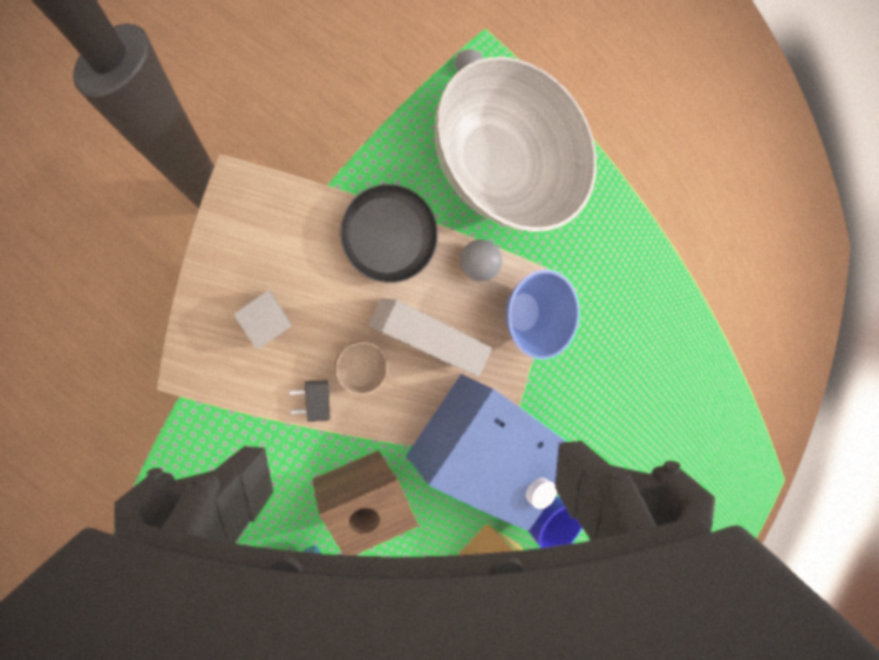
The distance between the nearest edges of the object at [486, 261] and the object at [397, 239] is 2.7 centimeters.
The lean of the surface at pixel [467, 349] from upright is 90 degrees.
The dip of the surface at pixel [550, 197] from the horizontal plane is 52 degrees.
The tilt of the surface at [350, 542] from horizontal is 0 degrees.
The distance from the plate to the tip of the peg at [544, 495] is 1.2 centimeters.
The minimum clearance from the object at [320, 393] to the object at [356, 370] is 1.0 centimeters.
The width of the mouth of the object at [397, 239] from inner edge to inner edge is 9.2 centimeters.
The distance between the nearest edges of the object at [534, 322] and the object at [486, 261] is 2.2 centimeters.
